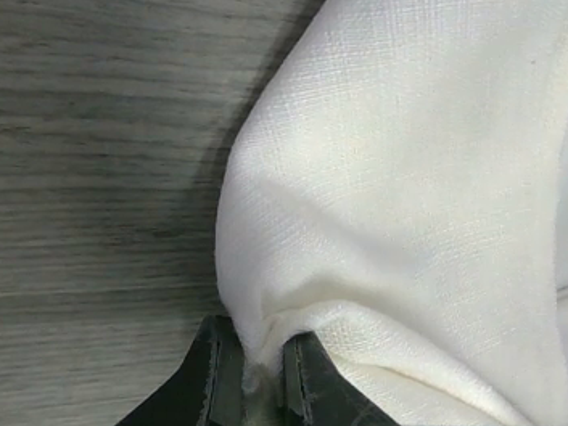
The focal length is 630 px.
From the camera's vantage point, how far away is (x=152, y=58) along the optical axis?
127 millimetres

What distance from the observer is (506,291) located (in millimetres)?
201

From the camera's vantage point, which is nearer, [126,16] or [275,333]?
[126,16]

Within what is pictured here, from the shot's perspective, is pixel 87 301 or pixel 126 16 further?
pixel 87 301

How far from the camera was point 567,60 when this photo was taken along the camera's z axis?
16.7 centimetres

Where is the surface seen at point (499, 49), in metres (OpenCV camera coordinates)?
(0.052, -0.040, 0.156)

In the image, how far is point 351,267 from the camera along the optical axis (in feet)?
0.550

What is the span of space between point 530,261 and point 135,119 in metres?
0.133

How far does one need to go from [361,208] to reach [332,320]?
0.099 ft

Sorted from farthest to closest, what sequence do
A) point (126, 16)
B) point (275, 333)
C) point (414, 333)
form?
point (414, 333) → point (275, 333) → point (126, 16)

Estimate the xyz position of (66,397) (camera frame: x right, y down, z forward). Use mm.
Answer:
(-53, 45, 152)

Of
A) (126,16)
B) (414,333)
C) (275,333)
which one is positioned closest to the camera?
(126,16)

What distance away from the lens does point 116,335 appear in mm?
150

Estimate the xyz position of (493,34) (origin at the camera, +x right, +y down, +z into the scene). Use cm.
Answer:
(4.9, -4.2, 15.3)

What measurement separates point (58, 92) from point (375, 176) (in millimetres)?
77

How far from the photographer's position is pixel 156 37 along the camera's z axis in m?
0.125

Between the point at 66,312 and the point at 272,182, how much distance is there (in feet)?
0.183

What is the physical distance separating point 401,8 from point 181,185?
0.202 feet

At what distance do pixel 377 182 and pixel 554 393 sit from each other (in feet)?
0.362

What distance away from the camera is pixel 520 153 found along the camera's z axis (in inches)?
6.96

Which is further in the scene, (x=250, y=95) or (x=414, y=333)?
(x=414, y=333)

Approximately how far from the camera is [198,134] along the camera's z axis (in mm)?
137

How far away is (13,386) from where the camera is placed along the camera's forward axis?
0.145 meters
